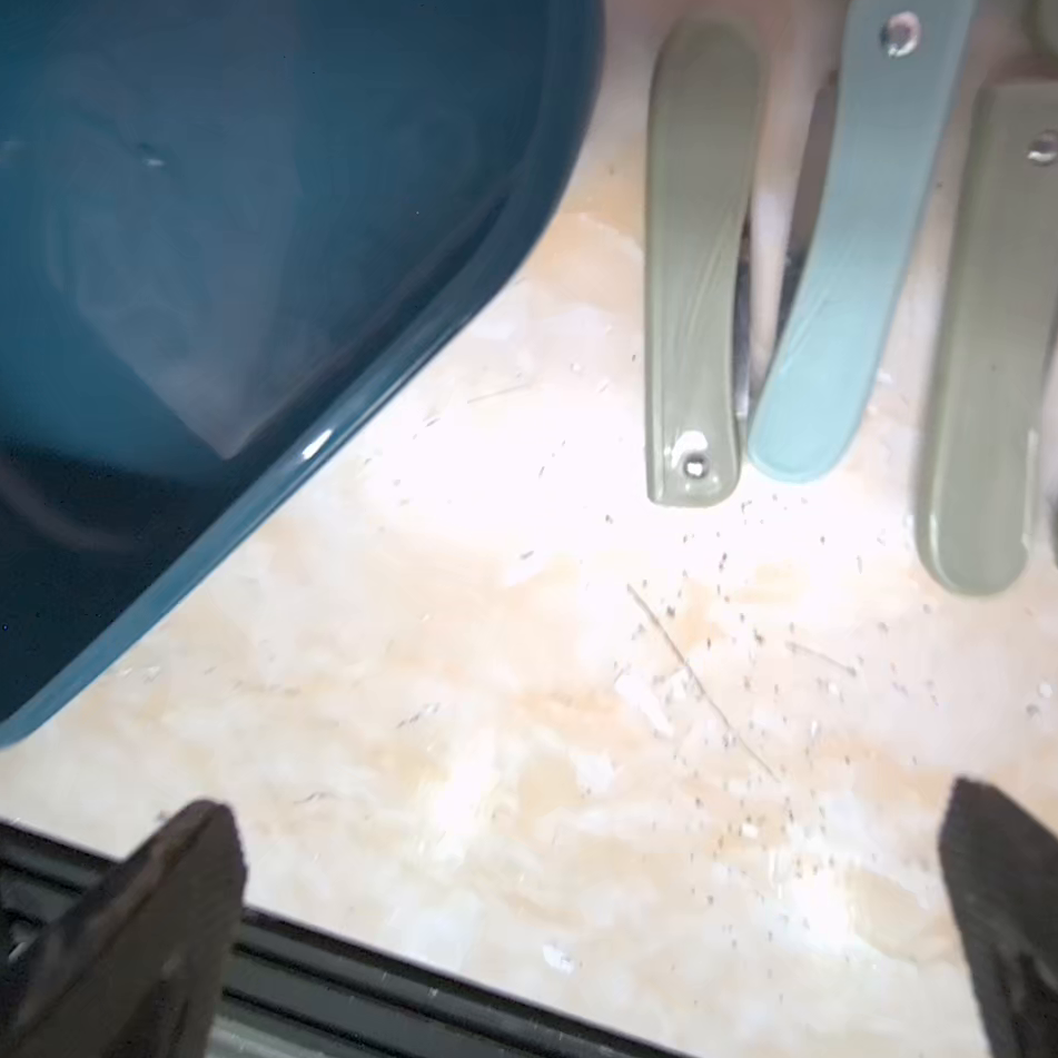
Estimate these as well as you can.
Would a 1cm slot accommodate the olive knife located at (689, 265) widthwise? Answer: no
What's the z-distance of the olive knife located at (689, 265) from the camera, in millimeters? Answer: 164
